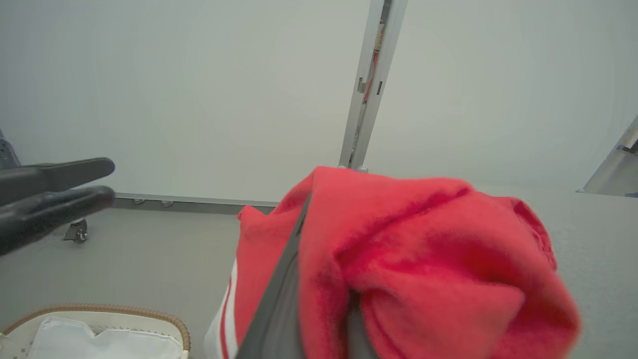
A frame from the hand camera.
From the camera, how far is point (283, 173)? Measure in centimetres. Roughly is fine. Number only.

78

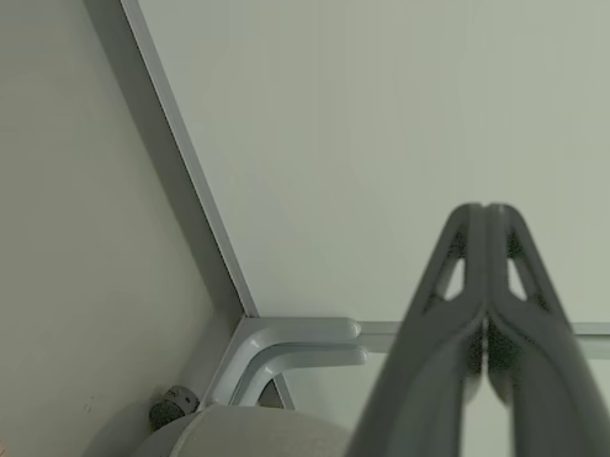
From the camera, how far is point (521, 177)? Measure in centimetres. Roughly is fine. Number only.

70

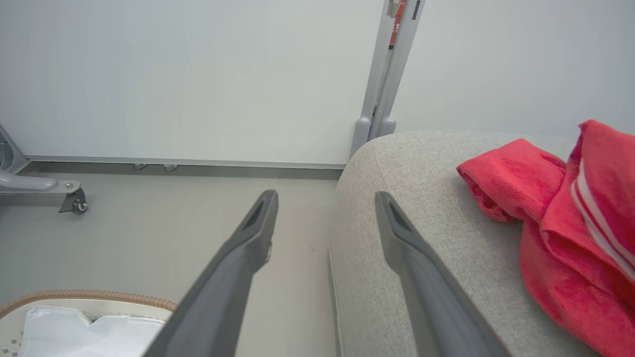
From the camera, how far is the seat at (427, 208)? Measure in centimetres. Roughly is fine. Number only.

26

